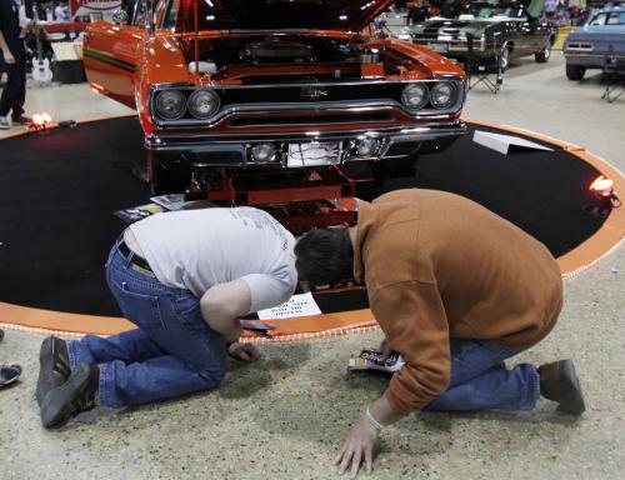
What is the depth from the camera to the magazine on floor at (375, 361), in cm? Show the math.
Edges: (348, 360), (403, 362)
Real size parallel to the image plane ≈ 21.4 cm
Size in pixels = sqrt((403 - 348)^2 + (362 - 360)^2) = 55 px
Focal length ≈ 610 px
Distance from the camera = focal length * real size / size in pixels = 610 * 21.4 / 55 = 237.3 cm
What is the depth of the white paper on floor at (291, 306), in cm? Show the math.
Edges: (257, 313), (319, 306)
Real size parallel to the image plane ≈ 29.4 cm
Size in pixels = sqrt((319 - 257)^2 + (313 - 306)^2) = 62 px
Distance from the camera = focal length * real size / size in pixels = 610 * 29.4 / 62 = 289.3 cm
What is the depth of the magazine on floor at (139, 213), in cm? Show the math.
Edges: (118, 218), (163, 208)
Real size parallel to the image plane ≈ 29.7 cm
Size in pixels = sqrt((163 - 118)^2 + (218 - 208)^2) = 46 px
Distance from the camera = focal length * real size / size in pixels = 610 * 29.7 / 46 = 393.8 cm
